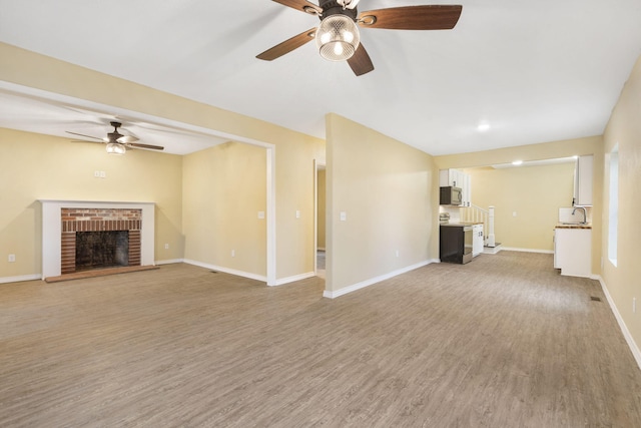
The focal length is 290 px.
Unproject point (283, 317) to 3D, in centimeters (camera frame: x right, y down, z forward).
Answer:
(-41, 116, 322)

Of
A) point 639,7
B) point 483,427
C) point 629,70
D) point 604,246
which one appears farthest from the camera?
point 604,246

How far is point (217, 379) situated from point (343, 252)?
2.41 meters

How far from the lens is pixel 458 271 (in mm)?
5707

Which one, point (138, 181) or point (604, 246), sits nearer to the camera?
point (604, 246)

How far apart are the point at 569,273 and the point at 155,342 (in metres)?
6.66

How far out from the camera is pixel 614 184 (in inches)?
161

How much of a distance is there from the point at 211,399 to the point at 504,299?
3.79 metres

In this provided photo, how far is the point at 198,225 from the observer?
6488 millimetres

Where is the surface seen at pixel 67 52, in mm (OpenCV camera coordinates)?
(-2213, -1411, 2510)

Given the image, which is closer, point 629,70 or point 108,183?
point 629,70

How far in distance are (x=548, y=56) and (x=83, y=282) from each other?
22.6 ft

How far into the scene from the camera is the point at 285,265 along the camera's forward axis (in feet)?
15.6

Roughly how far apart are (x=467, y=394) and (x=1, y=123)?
23.1 ft

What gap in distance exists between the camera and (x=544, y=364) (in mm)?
2217

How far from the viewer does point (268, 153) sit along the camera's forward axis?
4512 millimetres

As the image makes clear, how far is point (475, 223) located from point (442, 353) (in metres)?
6.67

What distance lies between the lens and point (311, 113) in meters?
3.97

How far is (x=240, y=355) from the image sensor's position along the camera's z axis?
2367 mm

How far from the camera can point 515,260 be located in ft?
23.3

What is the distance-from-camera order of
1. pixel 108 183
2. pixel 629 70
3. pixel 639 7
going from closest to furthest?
1. pixel 639 7
2. pixel 629 70
3. pixel 108 183

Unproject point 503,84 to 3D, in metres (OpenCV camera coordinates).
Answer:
(1.94, -1.37, 3.05)
